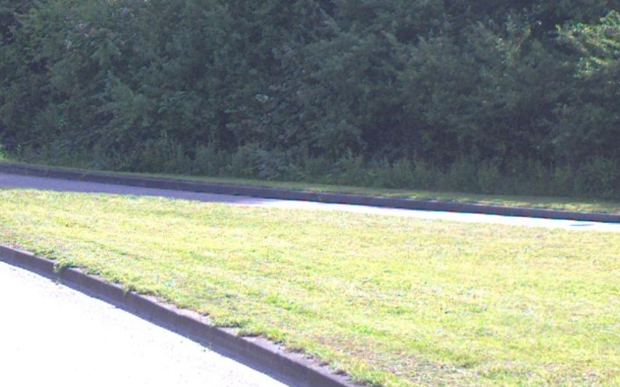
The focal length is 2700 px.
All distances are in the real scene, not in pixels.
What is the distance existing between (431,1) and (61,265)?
20.3 m

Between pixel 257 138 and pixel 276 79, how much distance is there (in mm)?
1079

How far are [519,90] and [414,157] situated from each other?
2.29 m

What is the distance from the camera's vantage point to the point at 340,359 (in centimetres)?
1671

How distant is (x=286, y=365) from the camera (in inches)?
670

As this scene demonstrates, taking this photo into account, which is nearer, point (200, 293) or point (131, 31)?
point (200, 293)

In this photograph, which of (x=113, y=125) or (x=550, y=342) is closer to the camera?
(x=550, y=342)

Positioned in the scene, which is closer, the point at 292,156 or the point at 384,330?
the point at 384,330

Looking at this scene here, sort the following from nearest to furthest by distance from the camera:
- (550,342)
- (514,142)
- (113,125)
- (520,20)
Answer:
(550,342), (514,142), (520,20), (113,125)

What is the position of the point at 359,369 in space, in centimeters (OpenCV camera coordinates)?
(30, 104, 1617)

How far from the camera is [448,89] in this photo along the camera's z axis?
43.5 metres

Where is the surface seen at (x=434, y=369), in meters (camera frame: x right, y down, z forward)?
(0.73, 1.04, 16.11)

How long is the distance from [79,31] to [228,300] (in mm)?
27438

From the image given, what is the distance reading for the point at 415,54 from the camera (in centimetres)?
4428

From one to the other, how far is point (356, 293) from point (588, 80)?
20.7m

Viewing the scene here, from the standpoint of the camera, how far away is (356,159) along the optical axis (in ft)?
149

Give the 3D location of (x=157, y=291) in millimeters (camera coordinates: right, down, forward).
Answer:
(-1244, 800, 22086)

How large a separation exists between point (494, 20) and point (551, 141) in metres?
3.61

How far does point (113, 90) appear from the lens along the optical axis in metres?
47.0

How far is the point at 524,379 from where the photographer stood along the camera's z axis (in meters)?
15.5

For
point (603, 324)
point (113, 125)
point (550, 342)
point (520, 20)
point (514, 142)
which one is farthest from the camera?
point (113, 125)

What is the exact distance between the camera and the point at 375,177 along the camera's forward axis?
43.6m

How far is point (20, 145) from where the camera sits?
161 ft
